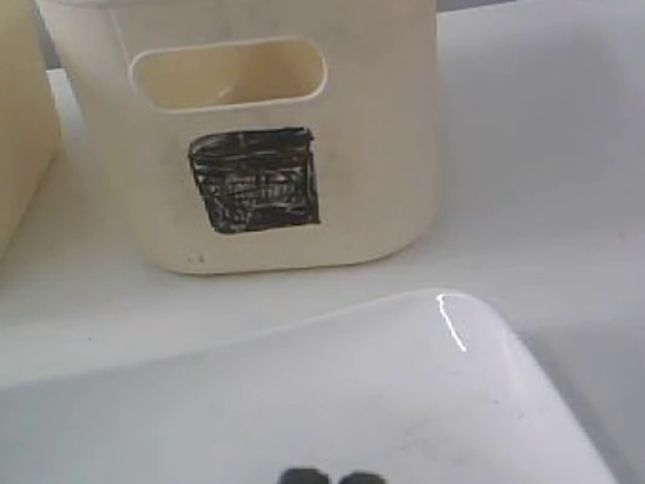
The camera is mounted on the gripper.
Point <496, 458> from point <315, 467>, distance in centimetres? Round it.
7
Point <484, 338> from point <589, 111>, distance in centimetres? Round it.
23
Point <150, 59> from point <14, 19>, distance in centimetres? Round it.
18
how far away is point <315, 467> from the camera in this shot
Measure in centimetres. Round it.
35
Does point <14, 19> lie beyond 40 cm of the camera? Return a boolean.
true
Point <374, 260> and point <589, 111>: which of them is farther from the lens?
point <589, 111>
